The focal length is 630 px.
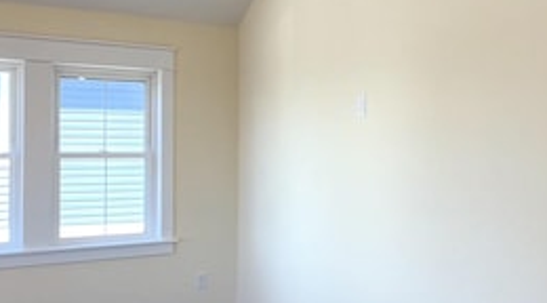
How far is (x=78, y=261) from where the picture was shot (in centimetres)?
475

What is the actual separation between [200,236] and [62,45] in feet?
5.67

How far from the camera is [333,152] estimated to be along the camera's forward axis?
3719 millimetres

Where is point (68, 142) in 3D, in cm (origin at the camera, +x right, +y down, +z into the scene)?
(-143, -7, 479)

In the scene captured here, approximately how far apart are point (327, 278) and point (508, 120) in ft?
5.84

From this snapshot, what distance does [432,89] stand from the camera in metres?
2.85

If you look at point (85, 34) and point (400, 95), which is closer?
point (400, 95)

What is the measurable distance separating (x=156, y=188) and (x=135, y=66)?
3.05 feet

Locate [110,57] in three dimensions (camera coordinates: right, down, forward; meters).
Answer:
(-1.15, -0.68, 4.78)

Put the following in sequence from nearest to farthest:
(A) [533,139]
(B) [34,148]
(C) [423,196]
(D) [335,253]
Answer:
1. (A) [533,139]
2. (C) [423,196]
3. (D) [335,253]
4. (B) [34,148]

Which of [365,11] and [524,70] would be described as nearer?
[524,70]

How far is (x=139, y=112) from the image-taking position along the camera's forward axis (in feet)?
16.5

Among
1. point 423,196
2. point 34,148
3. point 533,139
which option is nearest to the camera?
point 533,139

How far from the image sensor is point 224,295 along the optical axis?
5174 mm

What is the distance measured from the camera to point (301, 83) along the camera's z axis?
4093 millimetres

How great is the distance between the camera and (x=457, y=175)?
2684mm

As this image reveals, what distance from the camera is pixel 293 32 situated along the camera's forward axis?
4.21 m

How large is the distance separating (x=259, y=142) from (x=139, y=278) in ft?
4.45

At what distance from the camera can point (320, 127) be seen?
386cm

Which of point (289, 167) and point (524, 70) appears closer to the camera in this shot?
point (524, 70)

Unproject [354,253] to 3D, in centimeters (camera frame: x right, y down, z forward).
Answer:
(47, 57, 352)

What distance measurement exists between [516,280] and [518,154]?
496 millimetres

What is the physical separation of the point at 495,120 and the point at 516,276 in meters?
0.63
